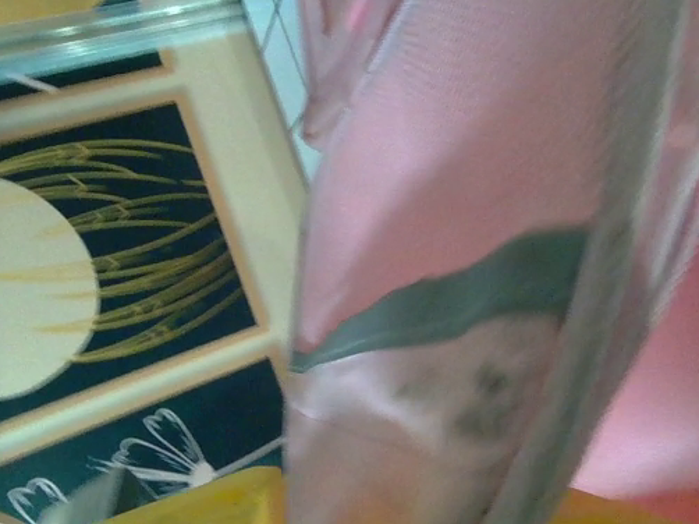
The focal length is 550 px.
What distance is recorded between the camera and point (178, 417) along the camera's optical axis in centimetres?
68.4

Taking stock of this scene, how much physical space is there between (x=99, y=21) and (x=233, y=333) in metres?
0.406

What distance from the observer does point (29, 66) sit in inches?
25.75

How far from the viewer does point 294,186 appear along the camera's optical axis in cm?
74.6

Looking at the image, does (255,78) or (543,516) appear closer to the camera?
(543,516)

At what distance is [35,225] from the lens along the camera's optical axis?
655mm

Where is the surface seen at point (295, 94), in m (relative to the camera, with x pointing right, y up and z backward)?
(-0.059, 0.183, -0.613)

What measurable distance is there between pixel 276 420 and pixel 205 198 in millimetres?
303

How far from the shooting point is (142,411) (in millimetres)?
673

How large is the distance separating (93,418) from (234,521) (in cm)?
67.5

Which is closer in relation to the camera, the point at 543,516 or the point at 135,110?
the point at 543,516

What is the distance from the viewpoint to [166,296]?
692 mm

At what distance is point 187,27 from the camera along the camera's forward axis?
71.0 centimetres

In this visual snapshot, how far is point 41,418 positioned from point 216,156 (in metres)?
0.381

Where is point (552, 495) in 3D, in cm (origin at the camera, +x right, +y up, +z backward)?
(2.8, -3.2, -7.4)

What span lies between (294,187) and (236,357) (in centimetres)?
23.7

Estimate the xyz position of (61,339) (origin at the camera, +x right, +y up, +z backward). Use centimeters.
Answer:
(-34.3, -9.2, -65.4)

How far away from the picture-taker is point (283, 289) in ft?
2.405

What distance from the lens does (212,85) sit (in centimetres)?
72.7

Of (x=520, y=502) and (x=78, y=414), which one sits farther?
(x=78, y=414)

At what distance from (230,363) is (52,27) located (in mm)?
446
